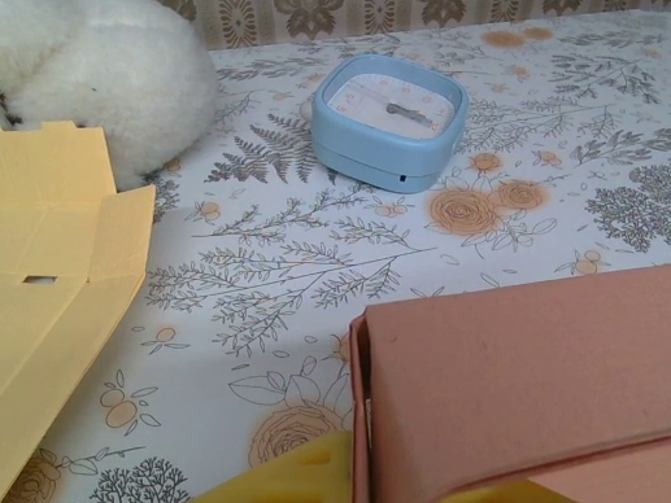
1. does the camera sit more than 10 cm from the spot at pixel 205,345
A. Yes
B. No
A
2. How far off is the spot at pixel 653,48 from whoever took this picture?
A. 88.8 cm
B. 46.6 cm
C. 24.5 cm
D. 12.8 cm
B
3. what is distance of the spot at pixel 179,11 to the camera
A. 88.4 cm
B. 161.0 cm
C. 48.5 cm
C
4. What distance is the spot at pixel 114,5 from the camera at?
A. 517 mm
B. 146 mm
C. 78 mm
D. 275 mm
D
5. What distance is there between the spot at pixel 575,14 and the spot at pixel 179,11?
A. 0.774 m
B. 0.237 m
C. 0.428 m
C
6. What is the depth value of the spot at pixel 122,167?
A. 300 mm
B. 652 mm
A
